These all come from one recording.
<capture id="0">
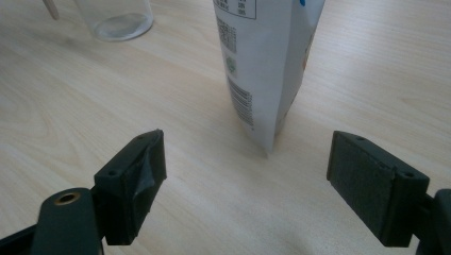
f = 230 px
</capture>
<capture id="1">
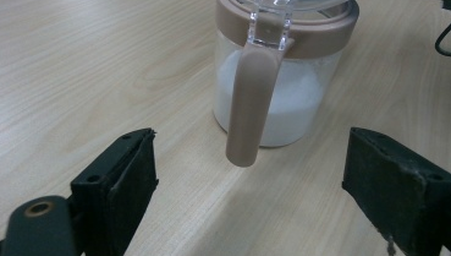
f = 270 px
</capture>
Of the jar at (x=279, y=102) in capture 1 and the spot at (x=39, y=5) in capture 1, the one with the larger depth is the spot at (x=39, y=5) in capture 1.
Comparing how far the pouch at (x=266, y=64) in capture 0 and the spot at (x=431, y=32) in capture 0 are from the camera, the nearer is the pouch at (x=266, y=64) in capture 0.
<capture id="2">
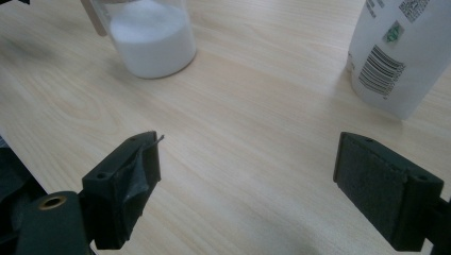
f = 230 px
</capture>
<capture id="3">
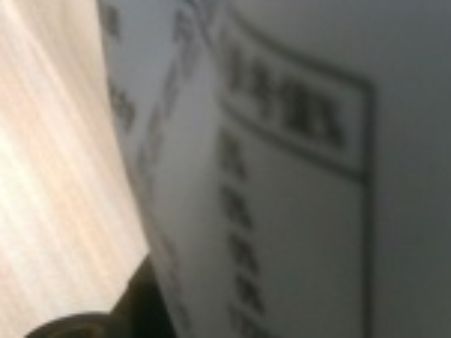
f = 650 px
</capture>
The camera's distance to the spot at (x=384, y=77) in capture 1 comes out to 261 mm.
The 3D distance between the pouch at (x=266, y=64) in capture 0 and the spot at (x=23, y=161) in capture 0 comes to 190 mm.
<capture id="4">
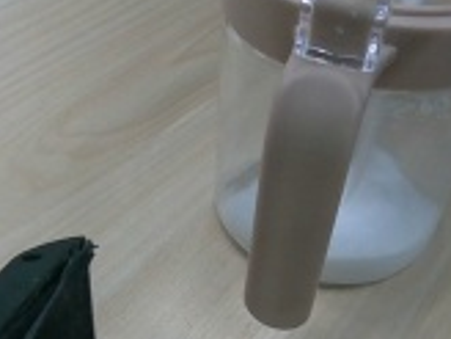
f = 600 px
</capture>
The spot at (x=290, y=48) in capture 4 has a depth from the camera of 141 mm.
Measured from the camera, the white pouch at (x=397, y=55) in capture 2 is 142 mm away.
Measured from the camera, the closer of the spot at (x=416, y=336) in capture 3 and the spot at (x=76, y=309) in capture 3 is the spot at (x=416, y=336) in capture 3.
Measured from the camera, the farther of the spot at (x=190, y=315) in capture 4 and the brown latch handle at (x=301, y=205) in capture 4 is the spot at (x=190, y=315) in capture 4.
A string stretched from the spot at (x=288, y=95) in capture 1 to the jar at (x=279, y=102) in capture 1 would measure 6 mm.
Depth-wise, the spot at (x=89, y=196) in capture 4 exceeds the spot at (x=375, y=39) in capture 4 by 97 mm.
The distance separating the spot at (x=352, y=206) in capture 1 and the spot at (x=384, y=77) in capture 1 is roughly 160 mm.
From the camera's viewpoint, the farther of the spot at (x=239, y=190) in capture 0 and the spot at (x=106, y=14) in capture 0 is the spot at (x=106, y=14) in capture 0.
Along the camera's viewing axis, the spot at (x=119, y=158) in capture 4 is 234 mm out.
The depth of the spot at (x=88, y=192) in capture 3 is 189 mm.
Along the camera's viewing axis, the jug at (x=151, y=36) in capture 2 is 198 mm out.
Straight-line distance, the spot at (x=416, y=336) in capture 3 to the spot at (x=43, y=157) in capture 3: 150 mm.
